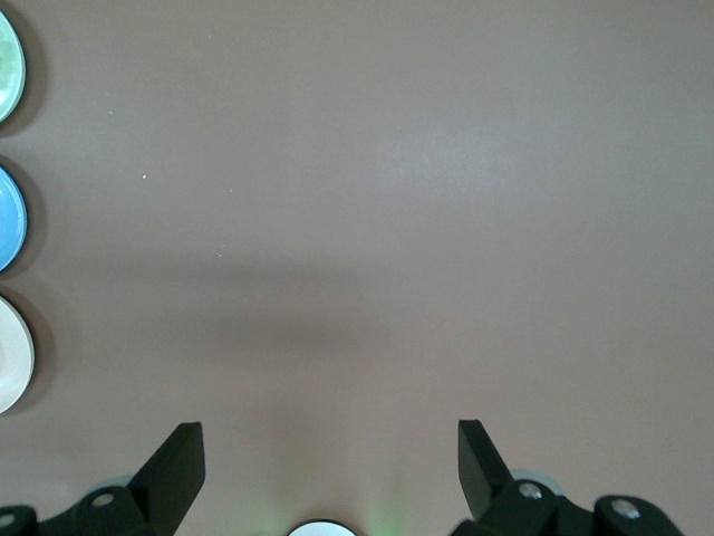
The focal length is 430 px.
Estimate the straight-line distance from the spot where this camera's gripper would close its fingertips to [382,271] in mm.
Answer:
484

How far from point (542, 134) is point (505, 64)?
109 millimetres

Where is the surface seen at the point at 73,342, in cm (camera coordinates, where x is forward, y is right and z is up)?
(68.2, -45.8, -11.6)

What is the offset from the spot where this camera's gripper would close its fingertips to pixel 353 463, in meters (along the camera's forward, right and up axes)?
(0.531, 0.000, -0.254)

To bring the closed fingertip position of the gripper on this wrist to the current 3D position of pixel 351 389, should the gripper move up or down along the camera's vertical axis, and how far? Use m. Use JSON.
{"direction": "down", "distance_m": 0.127}

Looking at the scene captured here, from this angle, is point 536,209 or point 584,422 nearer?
point 536,209

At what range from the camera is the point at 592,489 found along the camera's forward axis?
0.682 metres

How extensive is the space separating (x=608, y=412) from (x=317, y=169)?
578 millimetres

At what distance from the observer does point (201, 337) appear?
671 millimetres

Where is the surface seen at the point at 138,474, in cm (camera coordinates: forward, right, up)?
(11.6, -6.0, -5.5)

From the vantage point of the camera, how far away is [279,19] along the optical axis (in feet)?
1.948

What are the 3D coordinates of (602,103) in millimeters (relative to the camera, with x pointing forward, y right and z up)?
(592, 336, 230)

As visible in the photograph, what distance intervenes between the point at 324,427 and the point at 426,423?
0.163m

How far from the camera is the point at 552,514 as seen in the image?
3.81 inches

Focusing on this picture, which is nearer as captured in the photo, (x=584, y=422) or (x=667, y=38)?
(x=667, y=38)

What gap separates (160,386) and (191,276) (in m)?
0.191

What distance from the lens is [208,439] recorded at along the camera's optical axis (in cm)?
69.8

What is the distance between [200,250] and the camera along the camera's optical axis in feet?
2.131

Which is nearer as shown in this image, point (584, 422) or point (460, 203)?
point (460, 203)

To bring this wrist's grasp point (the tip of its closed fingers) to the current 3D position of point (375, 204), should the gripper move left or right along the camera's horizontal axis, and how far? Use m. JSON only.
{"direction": "right", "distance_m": 0.033}

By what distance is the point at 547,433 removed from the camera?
2.202ft

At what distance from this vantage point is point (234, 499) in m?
0.714

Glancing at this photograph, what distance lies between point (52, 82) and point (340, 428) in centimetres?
67.1

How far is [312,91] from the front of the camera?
0.607 m

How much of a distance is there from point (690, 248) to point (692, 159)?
0.413ft
